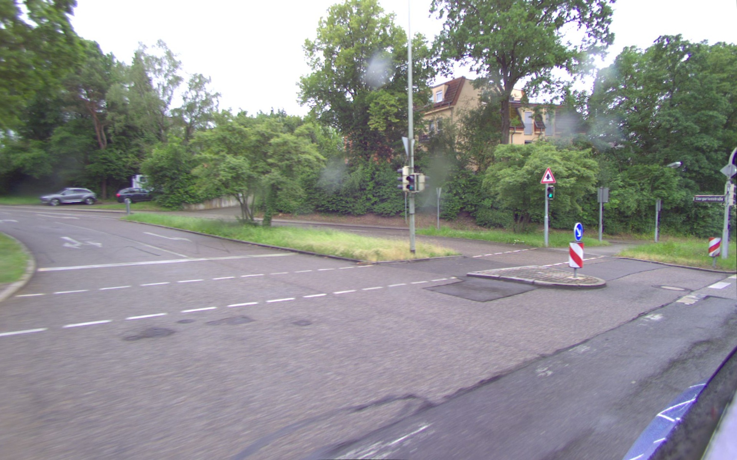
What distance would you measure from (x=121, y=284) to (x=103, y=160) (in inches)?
1644

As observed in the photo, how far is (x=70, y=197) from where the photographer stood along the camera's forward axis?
38226mm

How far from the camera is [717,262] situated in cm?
1294

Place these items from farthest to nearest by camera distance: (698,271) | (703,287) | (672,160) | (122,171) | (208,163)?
(122,171) → (672,160) → (208,163) → (698,271) → (703,287)

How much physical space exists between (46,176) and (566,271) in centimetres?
5438

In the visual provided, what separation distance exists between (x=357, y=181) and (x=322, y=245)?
1775cm

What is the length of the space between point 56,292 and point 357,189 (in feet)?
85.1

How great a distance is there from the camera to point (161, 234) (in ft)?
60.7

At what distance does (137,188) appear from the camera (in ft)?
119

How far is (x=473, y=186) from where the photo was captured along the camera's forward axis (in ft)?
103

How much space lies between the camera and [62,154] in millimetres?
41088

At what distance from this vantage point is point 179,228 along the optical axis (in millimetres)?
20979

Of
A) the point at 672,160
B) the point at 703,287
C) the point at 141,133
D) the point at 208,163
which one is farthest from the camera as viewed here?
the point at 141,133

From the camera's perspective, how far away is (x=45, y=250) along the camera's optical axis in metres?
12.8

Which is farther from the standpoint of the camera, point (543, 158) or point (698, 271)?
point (543, 158)

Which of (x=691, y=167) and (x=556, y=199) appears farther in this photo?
(x=691, y=167)

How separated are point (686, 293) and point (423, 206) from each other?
2350 cm

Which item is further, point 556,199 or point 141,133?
point 141,133

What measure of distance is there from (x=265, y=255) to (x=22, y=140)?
1806 inches

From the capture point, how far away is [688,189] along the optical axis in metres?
28.6

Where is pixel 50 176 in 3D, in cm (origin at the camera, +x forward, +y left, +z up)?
(4247, 3486, 525)

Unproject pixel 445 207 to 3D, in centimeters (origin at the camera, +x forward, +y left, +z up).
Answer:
(3082, -658, 142)

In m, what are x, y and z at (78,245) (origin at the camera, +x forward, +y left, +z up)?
(14.10, 10.56, -0.72)
